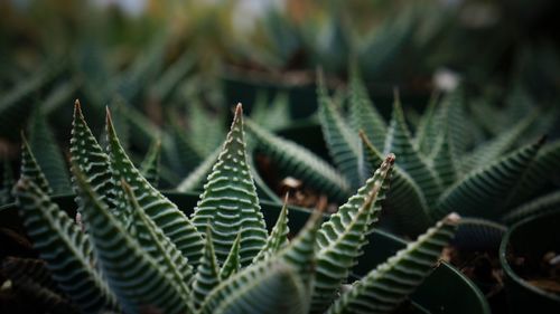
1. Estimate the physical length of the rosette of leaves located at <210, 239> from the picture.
around 9.7 centimeters
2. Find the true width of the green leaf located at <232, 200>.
around 1.5 centimeters
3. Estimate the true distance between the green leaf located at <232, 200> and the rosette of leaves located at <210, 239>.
around 3.7 centimeters
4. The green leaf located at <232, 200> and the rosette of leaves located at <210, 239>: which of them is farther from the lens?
the green leaf
